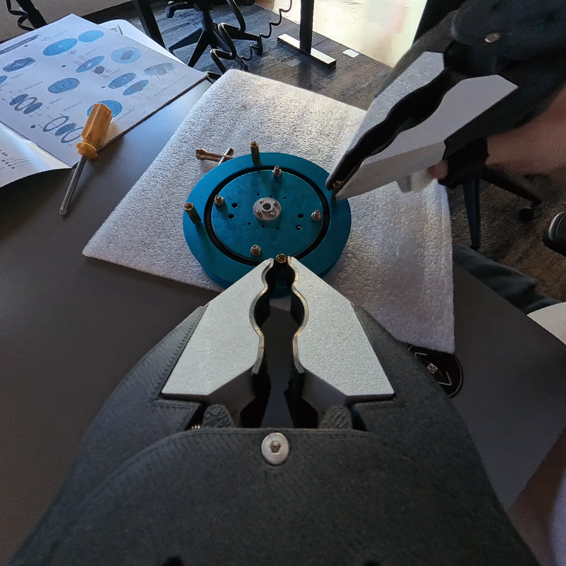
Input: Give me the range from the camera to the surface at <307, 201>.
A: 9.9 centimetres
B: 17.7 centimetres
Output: B
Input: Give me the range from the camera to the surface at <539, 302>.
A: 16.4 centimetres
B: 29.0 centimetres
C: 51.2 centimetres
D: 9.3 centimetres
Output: B
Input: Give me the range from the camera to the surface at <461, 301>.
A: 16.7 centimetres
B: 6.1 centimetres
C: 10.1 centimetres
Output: A
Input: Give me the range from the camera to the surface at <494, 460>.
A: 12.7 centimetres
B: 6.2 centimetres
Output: A
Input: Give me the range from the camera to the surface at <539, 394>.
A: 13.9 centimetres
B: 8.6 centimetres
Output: A
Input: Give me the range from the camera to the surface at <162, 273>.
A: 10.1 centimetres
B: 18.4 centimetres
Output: B
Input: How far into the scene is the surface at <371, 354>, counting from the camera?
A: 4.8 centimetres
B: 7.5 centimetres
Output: B
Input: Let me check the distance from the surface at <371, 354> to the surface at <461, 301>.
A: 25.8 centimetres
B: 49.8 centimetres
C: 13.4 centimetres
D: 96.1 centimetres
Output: C
